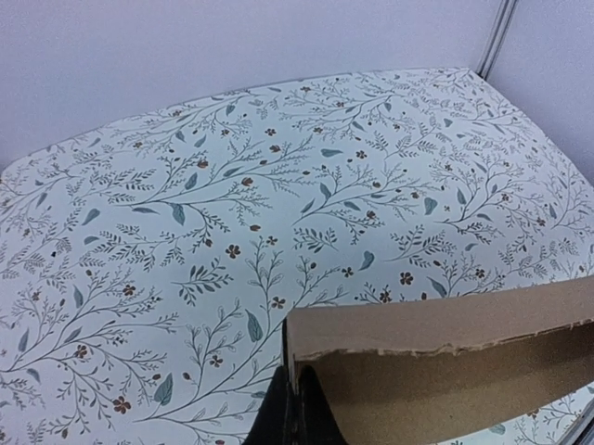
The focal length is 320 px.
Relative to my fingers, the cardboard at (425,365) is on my right.
